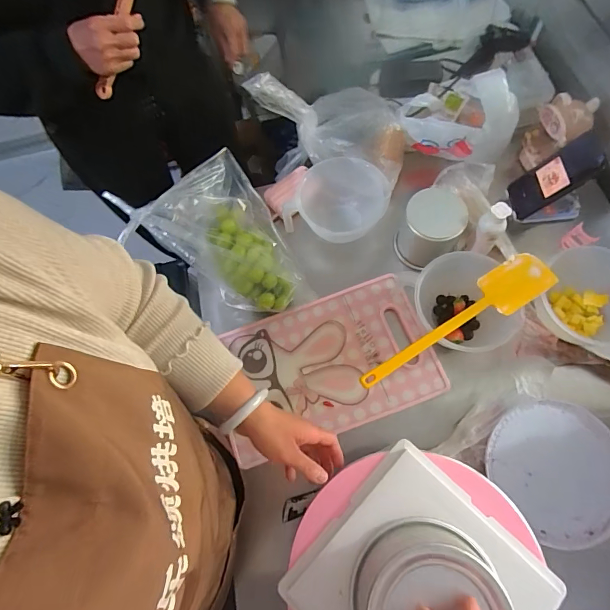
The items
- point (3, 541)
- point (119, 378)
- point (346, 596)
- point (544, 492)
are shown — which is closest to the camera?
point (3, 541)

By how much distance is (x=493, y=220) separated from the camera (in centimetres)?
61.8

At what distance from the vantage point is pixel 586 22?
0.741 meters

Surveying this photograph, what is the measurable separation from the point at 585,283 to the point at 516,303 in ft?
0.520

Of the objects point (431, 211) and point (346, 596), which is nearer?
point (346, 596)

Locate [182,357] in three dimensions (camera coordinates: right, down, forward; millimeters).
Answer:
(-140, 60, 453)

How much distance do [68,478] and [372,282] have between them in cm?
53.9

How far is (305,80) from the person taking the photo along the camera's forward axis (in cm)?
161.8

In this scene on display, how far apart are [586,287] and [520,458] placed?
0.970 feet

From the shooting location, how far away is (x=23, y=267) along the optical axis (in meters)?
0.255

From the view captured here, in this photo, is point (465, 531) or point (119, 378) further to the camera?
point (465, 531)

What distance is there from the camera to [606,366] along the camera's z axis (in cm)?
61.1

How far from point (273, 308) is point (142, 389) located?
0.323 meters

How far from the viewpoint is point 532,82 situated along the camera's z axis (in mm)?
766

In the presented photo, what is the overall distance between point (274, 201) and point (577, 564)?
2.653ft

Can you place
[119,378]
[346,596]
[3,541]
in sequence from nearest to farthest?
1. [3,541]
2. [119,378]
3. [346,596]

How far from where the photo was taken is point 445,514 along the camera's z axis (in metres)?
0.452

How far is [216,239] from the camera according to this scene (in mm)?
623

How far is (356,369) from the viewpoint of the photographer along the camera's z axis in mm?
647

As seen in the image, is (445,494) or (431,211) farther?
(431,211)

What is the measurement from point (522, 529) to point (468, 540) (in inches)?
3.04

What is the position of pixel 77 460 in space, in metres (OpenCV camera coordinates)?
(-0.149, 0.101, 0.259)

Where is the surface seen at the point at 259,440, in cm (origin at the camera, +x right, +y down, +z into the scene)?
(-5.3, 15.6, 45.8)
